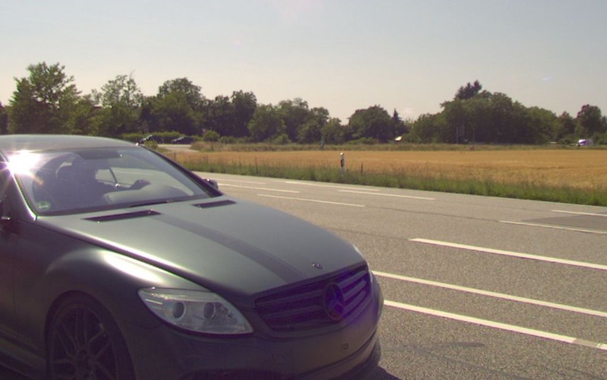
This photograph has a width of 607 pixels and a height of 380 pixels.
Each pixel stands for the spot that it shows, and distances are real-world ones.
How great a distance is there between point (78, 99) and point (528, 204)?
43.9 m

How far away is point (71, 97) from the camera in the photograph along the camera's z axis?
5065 centimetres

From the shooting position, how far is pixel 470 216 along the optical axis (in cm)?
1254

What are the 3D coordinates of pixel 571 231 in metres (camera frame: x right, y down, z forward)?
(4.17, 0.59, 10.52)

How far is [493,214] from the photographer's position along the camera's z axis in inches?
520

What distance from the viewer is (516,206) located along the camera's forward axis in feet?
51.9

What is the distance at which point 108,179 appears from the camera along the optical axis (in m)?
5.59

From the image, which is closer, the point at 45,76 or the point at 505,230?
the point at 505,230

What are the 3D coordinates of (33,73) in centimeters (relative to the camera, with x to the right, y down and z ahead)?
(-2251, -943, 5064)

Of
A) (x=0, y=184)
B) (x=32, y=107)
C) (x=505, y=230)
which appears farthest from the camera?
(x=32, y=107)

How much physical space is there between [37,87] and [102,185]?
161 ft

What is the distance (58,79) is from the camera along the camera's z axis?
1974 inches

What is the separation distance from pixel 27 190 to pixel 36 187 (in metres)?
0.10

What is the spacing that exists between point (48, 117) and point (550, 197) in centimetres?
4103

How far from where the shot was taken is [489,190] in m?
19.2

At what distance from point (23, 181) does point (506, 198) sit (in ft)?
50.0

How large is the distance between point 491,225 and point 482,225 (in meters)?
0.15

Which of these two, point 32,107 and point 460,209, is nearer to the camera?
point 460,209

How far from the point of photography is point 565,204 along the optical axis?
1747 cm

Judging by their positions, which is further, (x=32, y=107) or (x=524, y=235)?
(x=32, y=107)

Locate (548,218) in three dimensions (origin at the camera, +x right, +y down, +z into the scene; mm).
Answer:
(4644, 483, 12753)

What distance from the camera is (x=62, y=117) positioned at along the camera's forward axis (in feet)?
172

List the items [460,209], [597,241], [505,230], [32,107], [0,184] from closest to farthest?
[0,184] → [597,241] → [505,230] → [460,209] → [32,107]
